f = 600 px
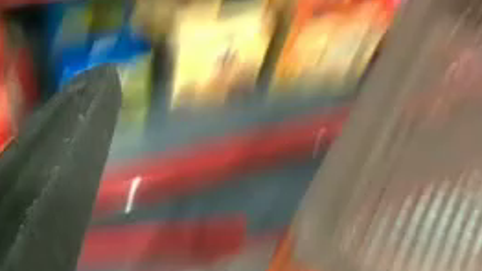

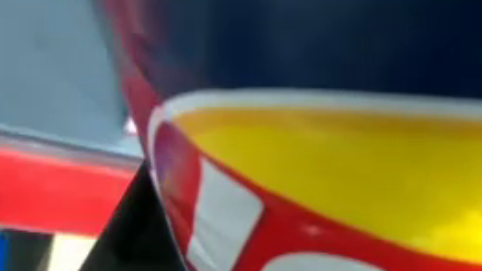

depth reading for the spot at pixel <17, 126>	0.299 m
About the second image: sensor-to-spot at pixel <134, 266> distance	0.089 m
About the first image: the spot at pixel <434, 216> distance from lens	0.501 m
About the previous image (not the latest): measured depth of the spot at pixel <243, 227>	1.166 m
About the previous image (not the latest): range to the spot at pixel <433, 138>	0.536 m
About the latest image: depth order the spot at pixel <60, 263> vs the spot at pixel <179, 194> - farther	the spot at pixel <60, 263>
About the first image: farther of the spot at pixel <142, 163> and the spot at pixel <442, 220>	the spot at pixel <142, 163>
